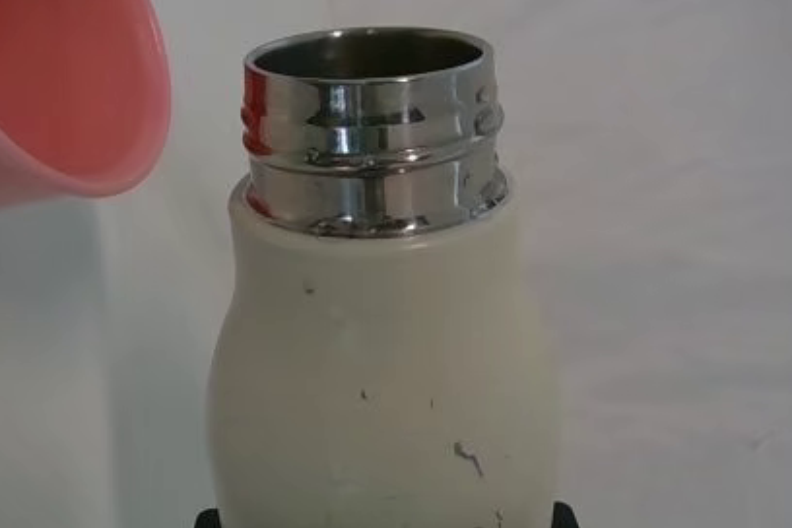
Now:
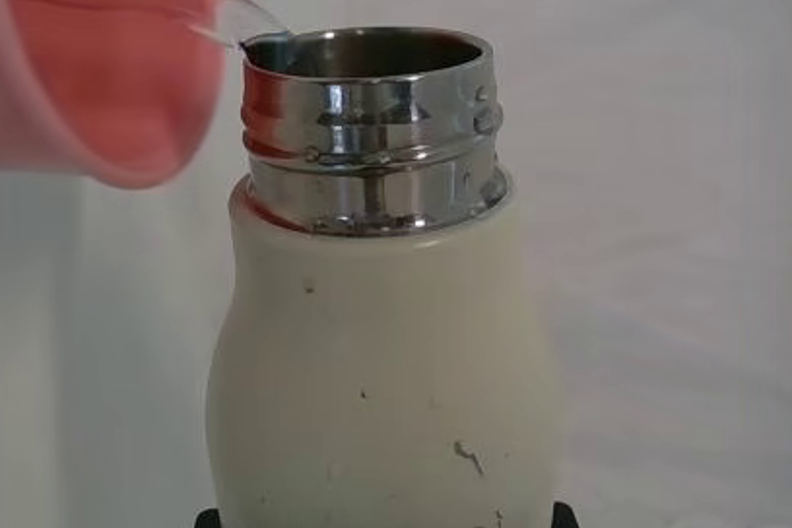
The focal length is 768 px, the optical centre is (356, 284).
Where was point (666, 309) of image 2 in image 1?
[703, 232]
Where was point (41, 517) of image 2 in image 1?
[119, 522]
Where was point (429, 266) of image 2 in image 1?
moved
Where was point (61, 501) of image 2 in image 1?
[135, 507]
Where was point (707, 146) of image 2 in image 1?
[708, 64]
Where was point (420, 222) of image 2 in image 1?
moved
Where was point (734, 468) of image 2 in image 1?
out of view
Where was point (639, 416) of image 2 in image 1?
[699, 343]
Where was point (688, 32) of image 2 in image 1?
out of view
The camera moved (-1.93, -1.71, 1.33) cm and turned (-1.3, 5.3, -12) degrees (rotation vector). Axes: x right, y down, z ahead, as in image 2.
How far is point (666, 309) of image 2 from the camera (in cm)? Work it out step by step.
Match in image 1: (703, 232)
Lens distortion: small
Without the rotation = (703, 232) rotated by (1.3, -5.3, 12) degrees = (626, 280)
Parallax in x = 626 - 666 = -40 px
Pixels from centre = 626 - 356 = 270 px
Depth = (focal length * move right - pixels from centre * move ahead) / parallax = (768 * (-1.93) - 270 * 1.33) / (-40) = (-1482.24 - 359.1) / (-40) = -1841.34 / (-40) = 46.0 cm
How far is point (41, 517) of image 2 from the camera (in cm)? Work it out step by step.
Match in image 1: (119, 522)
Lens distortion: small
Without the rotation = (119, 522) rotated by (1.3, -5.3, 12) degrees = (-4, 448)
Parallax in y = 448 - 517 = -69 px
Pixels from centre = 448 - 284 = 164 px
Depth = (focal length * move down - pixels from centre * move ahead) / parallax = (768 * (-1.71) - 164 * 1.33) / (-69) = (-1313.28 - 218.12) / (-69) = -1531.4 / (-69) = 22.2 cm
